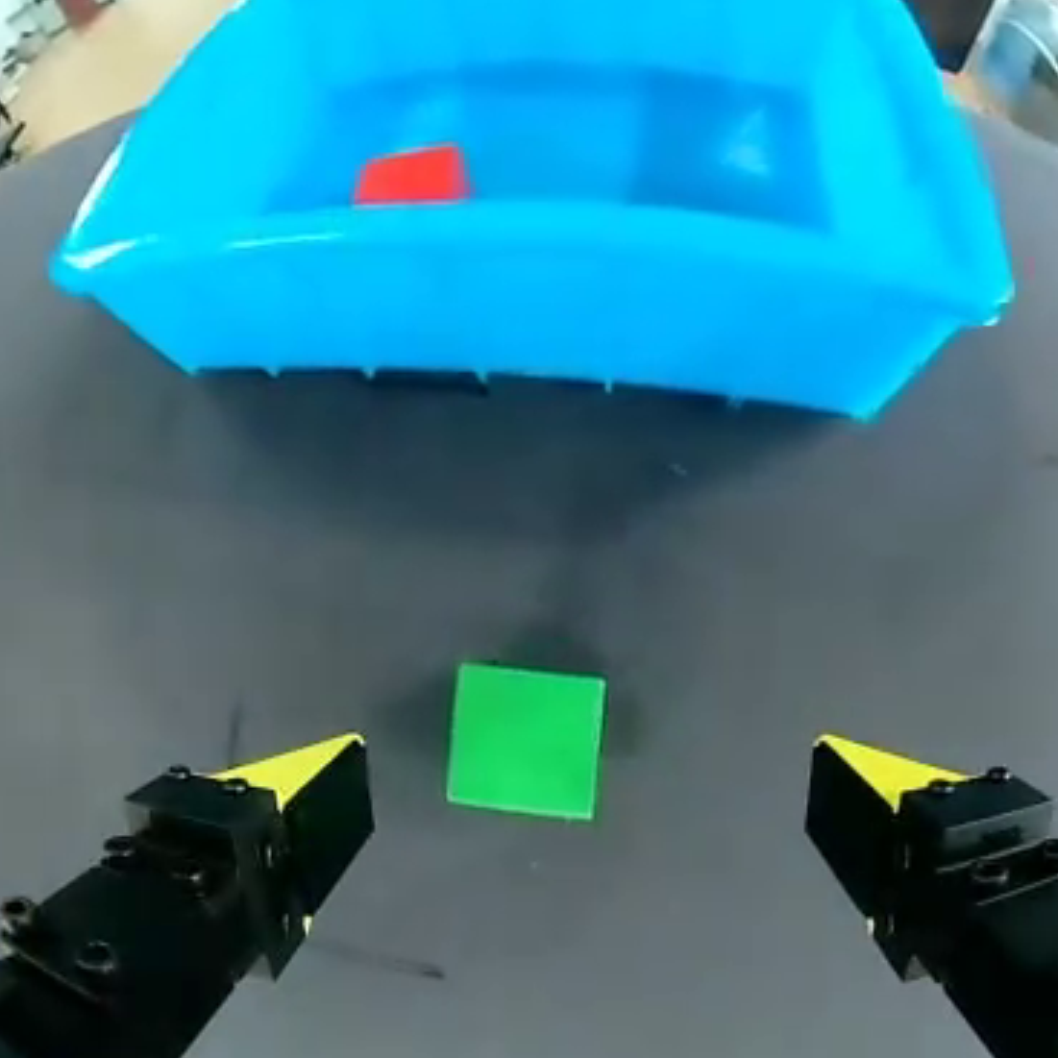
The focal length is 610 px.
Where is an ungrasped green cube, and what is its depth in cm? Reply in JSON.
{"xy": [526, 742], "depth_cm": 11.6}
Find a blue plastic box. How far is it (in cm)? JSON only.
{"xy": [554, 295], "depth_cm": 11.9}
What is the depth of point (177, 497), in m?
0.160
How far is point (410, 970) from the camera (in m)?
0.129
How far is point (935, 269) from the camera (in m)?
0.092
